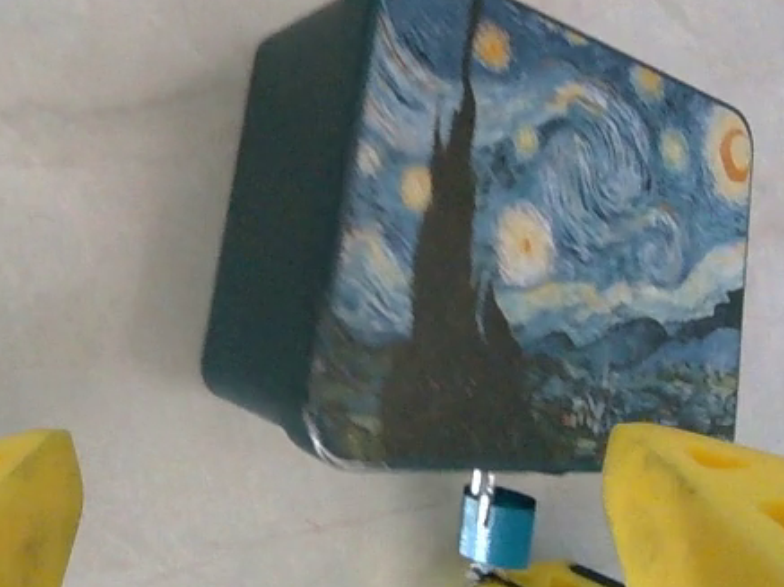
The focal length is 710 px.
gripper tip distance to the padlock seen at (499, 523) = 16.6 cm
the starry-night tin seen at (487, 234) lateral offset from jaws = 4.0 cm right
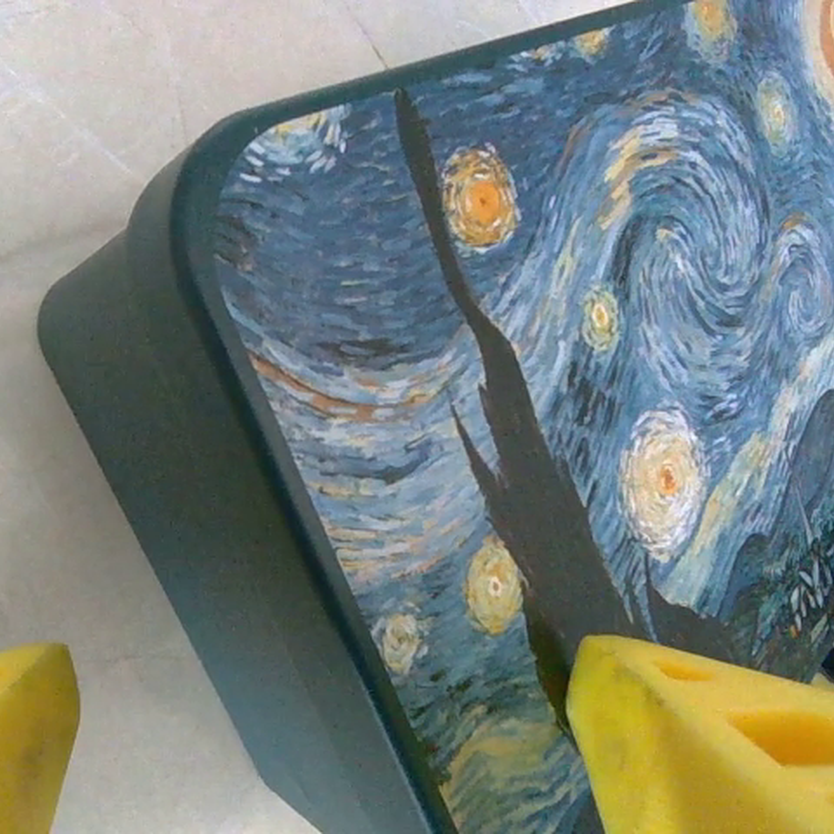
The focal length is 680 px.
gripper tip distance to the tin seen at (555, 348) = 5.7 cm
